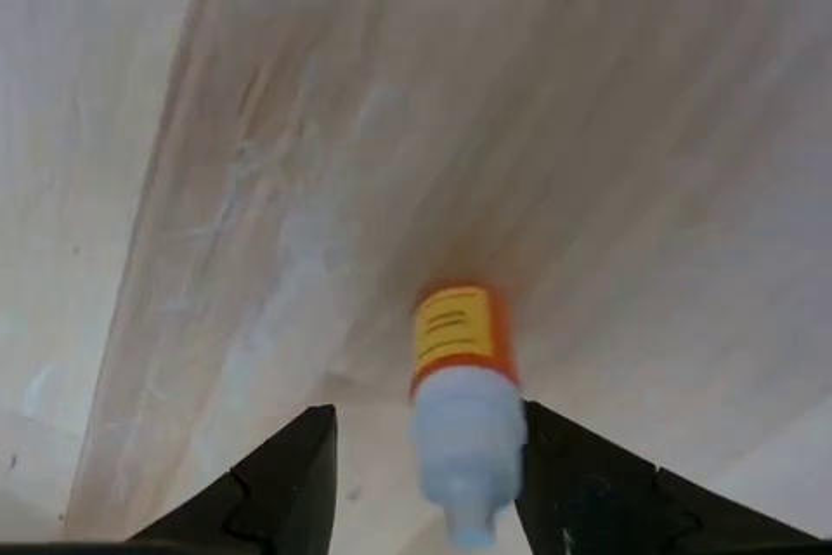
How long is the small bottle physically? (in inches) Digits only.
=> 1.8
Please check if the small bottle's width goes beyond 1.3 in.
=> No.
